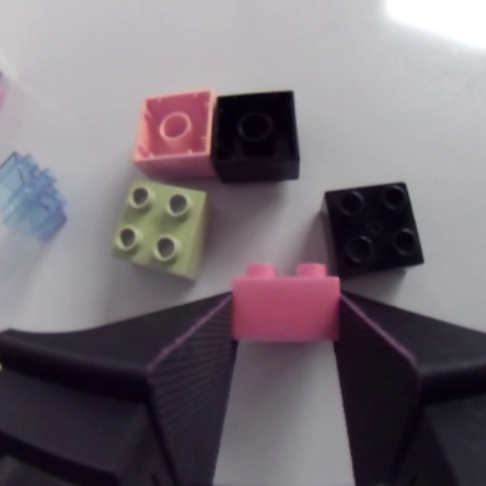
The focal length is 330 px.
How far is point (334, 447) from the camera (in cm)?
10.5
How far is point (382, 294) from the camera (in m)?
0.125
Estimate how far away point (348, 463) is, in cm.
10.3
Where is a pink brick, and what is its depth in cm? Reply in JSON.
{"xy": [285, 298], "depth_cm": 9.3}
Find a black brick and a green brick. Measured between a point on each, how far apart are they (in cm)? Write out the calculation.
Black brick: pixel (373, 229), depth ≈ 11.4 cm
Green brick: pixel (162, 226), depth ≈ 11.5 cm
Difference in the image plane ≈ 7.6 cm
Depth difference = 11.5 - 11.4 = 0.1 cm
Distance = √(difference in the image plane² + depth difference²) = √(7.6² + 0.1²) = 7.6 cm
